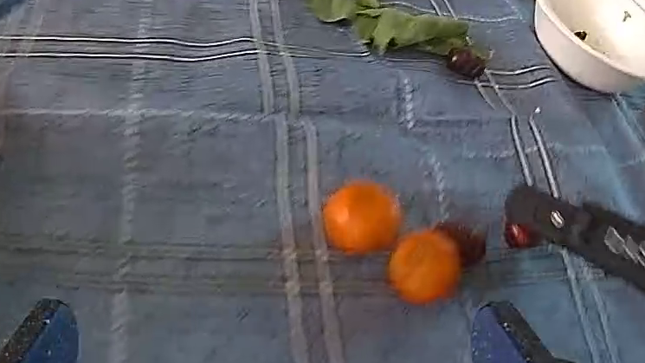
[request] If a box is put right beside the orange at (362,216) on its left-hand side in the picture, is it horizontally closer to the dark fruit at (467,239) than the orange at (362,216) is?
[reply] No
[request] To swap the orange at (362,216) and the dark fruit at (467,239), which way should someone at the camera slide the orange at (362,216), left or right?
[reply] Right
